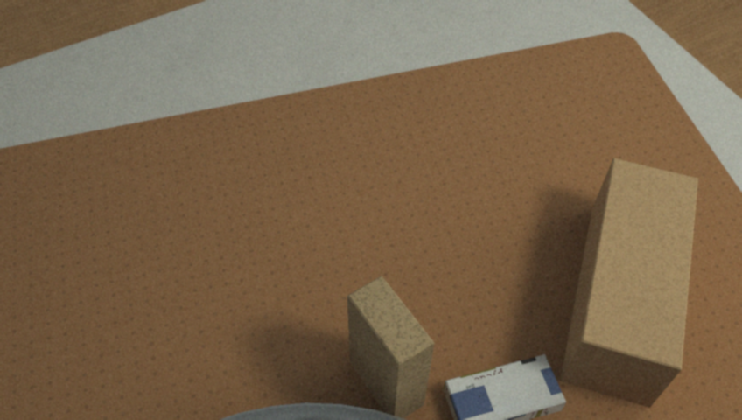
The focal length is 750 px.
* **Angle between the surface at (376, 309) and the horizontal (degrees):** 0
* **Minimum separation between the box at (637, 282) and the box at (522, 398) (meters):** 0.006
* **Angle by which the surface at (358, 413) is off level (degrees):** 78
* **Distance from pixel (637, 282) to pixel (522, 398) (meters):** 0.087
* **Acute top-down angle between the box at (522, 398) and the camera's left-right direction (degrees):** 16
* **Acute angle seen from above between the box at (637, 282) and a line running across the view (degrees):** 72
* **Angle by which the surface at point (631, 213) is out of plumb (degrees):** 90
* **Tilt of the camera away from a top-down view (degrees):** 36
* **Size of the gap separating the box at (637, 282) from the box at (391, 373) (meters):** 0.078
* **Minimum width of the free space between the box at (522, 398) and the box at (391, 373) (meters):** 0.013
